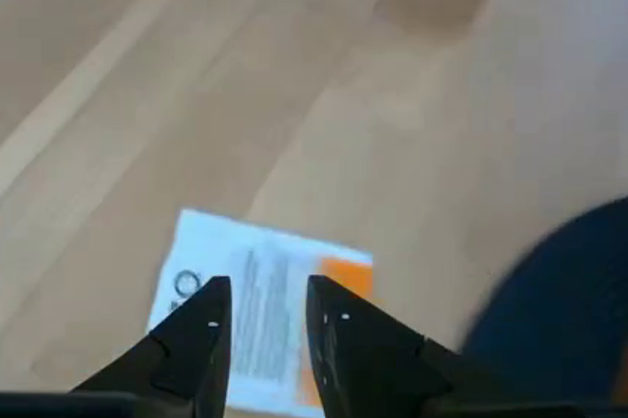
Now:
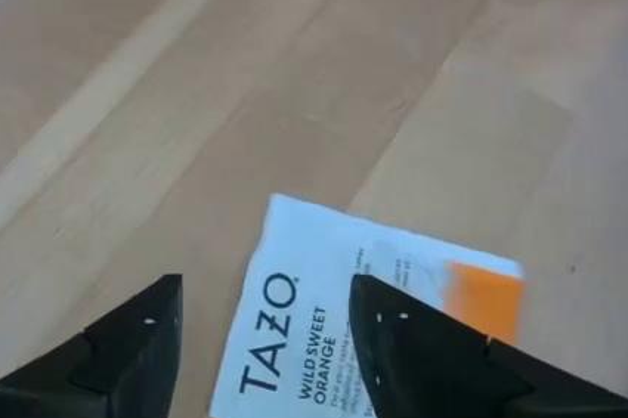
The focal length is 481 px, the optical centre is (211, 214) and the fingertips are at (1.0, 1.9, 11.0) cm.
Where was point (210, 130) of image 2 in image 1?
[128, 159]
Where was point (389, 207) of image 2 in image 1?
[272, 215]
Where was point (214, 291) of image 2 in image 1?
[134, 288]
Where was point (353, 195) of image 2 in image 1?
[247, 207]
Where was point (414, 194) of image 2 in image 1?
[292, 204]
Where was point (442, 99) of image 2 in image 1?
[315, 129]
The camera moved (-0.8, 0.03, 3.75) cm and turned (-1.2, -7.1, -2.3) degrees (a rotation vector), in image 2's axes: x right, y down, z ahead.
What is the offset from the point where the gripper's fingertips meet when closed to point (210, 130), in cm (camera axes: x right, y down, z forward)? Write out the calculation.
Match in image 1: (128, 159)
Lens distortion: small
With the camera's turn undone = (128, 159) rotated by (1.2, 7.1, 2.3) degrees = (191, 147)
Parallax in x = 191 - 210 = -19 px
Pixels from centre = 191 - 211 = -20 px
Depth = (focal length * move right - pixels from centre * move ahead) / parallax = (481 * (-0.8) - (-20) * 3.75) / (-19) = (-384.8 - (-75)) / (-19) = -309.8 / (-19) = 16.3 cm
Right of the camera = (x - centre x) * depth / focal length = (210 - 211) * 16.3 / 481 = 0.0 cm
Down from the camera = (y - centre y) * depth / focal length = (130 - 214) * 16.3 / 481 = -2.8 cm
From the fingertips = (right, down, depth) - fingertips = (0.0, -2.8, 16.3) - (1.0, 1.9, 11.0) = (-1.0, -4.7, 5.3) cm
Between the fingers? no
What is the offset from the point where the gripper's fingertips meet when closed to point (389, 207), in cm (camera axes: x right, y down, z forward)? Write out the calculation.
Match in image 1: (272, 215)
Lens distortion: small
With the camera's turn undone = (272, 215) rotated by (1.2, 7.1, 2.3) degrees = (334, 209)
Parallax in x = 334 - 389 = -55 px
Pixels from centre = 334 - 211 = 123 px
Depth = (focal length * move right - pixels from centre * move ahead) / parallax = (481 * (-0.8) - 123 * 3.75) / (-55) = (-384.8 - 461.25) / (-55) = -846.05 / (-55) = 15.4 cm
Right of the camera = (x - centre x) * depth / focal length = (389 - 211) * 15.4 / 481 = 5.7 cm
Down from the camera = (y - centre y) * depth / focal length = (207 - 214) * 15.4 / 481 = -0.2 cm
From the fingertips = (right, down, depth) - fingertips = (5.7, -0.2, 15.4) - (1.0, 1.9, 11.0) = (4.7, -2.1, 4.4) cm
Between the fingers? no
